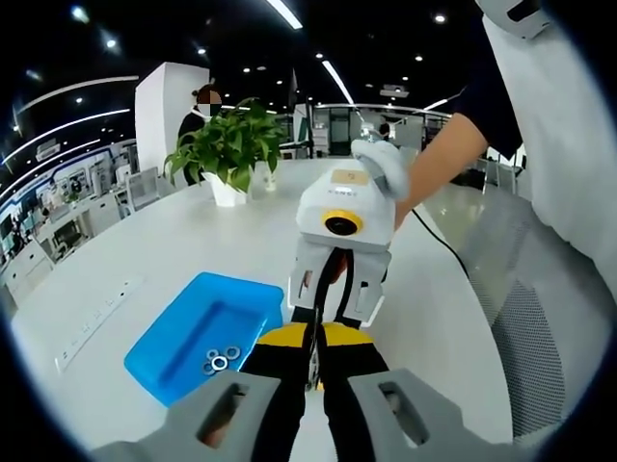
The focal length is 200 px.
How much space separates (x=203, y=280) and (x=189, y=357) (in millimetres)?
103

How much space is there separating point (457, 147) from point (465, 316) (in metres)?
0.225

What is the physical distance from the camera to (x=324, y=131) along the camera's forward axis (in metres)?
5.112

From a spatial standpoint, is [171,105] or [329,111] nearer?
[171,105]

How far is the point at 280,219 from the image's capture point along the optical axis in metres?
0.511

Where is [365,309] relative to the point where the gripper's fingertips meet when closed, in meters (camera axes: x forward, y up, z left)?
(0.035, -0.004, -0.039)

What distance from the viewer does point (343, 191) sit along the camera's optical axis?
0.412ft

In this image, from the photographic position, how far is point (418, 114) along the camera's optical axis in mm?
4479

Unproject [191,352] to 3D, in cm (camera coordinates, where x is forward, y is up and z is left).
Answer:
(17.3, -14.0, 14.0)

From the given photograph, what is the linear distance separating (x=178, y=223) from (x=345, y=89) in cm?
545.1

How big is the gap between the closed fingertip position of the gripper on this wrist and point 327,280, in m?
0.061

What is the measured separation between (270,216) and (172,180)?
30.8 centimetres

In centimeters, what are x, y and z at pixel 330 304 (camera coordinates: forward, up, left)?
(25.4, -9.6, -2.3)

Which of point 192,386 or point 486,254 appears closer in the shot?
point 192,386

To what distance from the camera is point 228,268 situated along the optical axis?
33.1 cm

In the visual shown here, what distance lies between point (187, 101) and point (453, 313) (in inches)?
146.18

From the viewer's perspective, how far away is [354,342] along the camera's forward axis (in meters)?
0.082

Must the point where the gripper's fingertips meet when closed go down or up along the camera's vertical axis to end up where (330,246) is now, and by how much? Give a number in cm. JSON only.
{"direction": "up", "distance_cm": 4.5}

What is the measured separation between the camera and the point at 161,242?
1.386 ft

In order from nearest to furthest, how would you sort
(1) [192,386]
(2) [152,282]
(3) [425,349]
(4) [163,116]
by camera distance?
(1) [192,386] < (3) [425,349] < (2) [152,282] < (4) [163,116]

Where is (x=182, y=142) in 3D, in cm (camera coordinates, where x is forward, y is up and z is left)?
(53.1, 29.6, 43.3)

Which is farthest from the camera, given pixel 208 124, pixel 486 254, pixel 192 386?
pixel 208 124

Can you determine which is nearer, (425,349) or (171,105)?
(425,349)

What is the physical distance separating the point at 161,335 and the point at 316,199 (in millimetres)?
216

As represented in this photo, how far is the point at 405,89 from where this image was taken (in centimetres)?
395.1

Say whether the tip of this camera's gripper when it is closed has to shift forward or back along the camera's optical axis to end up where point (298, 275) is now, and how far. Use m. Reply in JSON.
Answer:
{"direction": "forward", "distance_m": 0.059}

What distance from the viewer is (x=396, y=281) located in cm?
28.5
